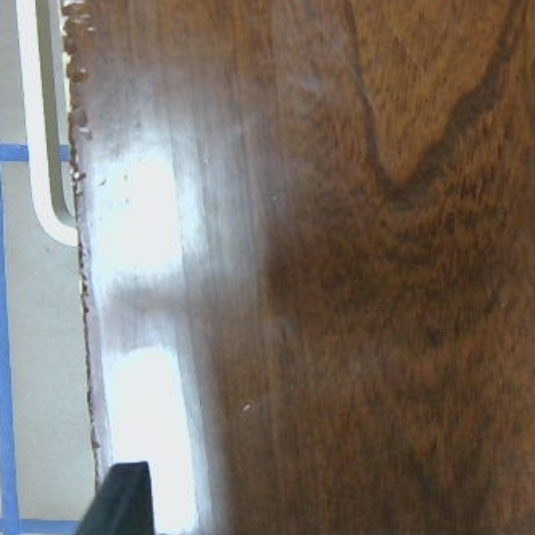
Along the gripper's pointing direction, how far is the fingertip plane from the white handle, in cm? Round it. Reply in plain English.
That'd be 13 cm.
sideways + vertical offset from gripper axis to the white handle
Measure in cm. Round it. Reply in plain English.
Adjust 12 cm left and 6 cm up.
